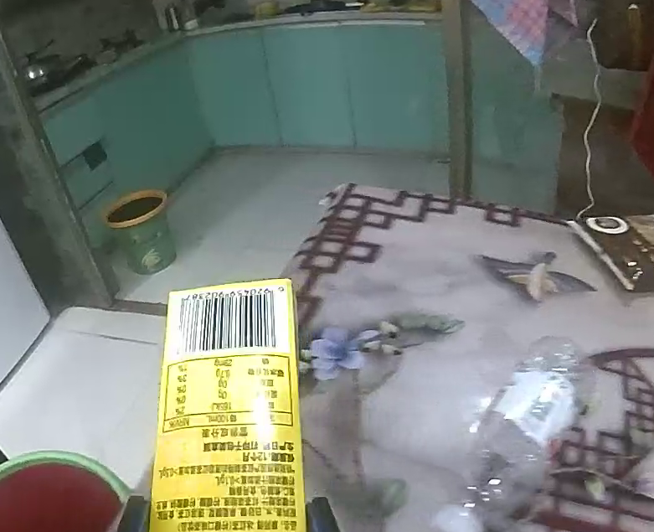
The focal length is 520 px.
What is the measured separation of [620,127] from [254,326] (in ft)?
3.526

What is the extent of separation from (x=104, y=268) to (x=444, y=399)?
65.95 inches

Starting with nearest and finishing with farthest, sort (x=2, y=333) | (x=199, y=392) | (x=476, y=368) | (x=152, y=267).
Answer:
(x=199, y=392)
(x=476, y=368)
(x=2, y=333)
(x=152, y=267)

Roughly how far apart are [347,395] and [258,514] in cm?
31.5

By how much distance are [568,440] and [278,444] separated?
1.081 feet

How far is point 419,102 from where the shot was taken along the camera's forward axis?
244.7 cm

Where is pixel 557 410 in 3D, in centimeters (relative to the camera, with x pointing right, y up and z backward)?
(16.0, -8.7, -31.6)

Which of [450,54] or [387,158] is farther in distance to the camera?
[387,158]

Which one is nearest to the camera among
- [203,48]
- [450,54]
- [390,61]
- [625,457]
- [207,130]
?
[625,457]

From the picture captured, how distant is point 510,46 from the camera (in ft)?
3.119

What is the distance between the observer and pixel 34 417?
4.522 feet

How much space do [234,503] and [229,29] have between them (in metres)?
2.727

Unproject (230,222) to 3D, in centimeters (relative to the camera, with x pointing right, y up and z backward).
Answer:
(-41.2, 19.5, -222.6)

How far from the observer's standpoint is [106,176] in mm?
2060

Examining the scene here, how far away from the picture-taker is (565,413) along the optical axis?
12.50 inches

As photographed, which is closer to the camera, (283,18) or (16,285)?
(16,285)

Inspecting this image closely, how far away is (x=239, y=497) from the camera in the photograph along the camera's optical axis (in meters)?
0.103

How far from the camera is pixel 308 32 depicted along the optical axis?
7.813ft

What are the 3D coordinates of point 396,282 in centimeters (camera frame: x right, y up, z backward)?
(7.2, -1.6, -53.3)

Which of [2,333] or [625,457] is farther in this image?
[2,333]

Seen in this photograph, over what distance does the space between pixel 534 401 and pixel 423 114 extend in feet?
7.704

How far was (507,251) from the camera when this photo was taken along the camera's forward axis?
568 millimetres

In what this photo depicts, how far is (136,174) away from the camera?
2.266 metres
